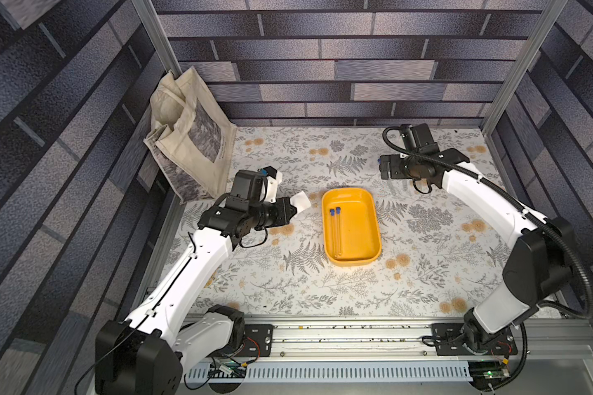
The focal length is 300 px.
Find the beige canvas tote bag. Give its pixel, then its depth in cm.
(191, 138), 92.2 cm
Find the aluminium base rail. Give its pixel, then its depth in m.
(328, 343), 0.766 m
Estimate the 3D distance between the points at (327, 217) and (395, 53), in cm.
60.3
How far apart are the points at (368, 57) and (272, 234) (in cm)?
67.7
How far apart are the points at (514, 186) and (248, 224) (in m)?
0.981
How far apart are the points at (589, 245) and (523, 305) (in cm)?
43.6
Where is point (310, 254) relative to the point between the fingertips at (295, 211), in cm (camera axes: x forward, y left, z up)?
9.8, -3.4, -14.7
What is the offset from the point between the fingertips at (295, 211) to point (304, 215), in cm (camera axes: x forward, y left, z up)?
18.0, -0.7, -4.5
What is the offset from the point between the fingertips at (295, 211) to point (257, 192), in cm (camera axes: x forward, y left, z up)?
-16.2, 6.4, 7.2
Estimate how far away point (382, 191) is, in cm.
104.3
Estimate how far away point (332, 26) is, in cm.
95.7
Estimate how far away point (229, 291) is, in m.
0.838
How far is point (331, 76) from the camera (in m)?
1.100
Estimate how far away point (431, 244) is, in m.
0.921
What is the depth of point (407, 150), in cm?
71.1
